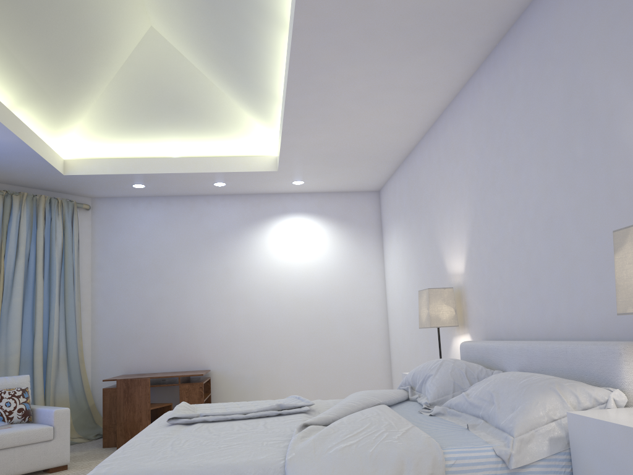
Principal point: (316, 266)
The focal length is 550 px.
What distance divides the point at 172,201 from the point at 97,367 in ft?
6.31

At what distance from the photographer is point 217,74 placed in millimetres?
4570

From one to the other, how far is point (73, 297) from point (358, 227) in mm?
3091

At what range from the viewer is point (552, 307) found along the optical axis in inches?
105

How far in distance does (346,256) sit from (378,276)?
423mm

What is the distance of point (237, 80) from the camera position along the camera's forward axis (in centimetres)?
447

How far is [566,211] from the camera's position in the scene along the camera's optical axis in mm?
2512

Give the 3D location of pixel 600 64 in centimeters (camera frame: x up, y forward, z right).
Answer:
(83, 223, 116)

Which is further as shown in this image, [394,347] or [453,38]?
[394,347]

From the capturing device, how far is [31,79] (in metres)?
4.06

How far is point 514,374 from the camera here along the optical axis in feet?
7.34

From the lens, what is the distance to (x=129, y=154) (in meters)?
5.30

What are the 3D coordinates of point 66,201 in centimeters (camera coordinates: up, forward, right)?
(66, 559, -255)

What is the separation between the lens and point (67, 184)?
5380mm

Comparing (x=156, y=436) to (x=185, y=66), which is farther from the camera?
(x=185, y=66)

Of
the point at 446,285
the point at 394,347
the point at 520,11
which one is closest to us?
the point at 520,11

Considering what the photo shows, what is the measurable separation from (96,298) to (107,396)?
1.27m

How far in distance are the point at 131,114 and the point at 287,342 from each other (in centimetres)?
277

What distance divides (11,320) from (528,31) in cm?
482

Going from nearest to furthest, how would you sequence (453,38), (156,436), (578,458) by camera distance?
(578,458), (156,436), (453,38)

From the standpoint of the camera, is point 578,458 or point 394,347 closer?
point 578,458

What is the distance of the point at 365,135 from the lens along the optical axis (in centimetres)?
447

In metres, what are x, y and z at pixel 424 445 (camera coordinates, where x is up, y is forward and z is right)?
(-0.59, 1.81, 0.36)
